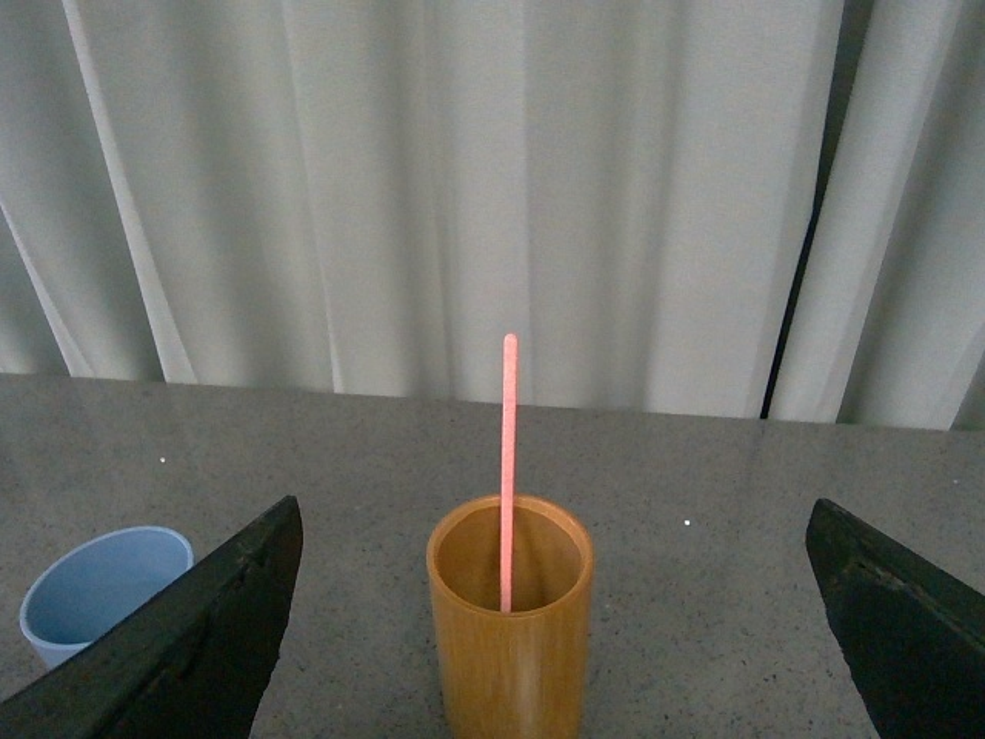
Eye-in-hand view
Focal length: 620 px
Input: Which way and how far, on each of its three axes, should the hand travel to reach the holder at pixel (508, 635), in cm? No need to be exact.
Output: 0 cm left; 16 cm down; 10 cm forward
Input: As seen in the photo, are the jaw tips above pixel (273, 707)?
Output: yes
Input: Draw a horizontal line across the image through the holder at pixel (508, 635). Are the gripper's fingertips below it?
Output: no
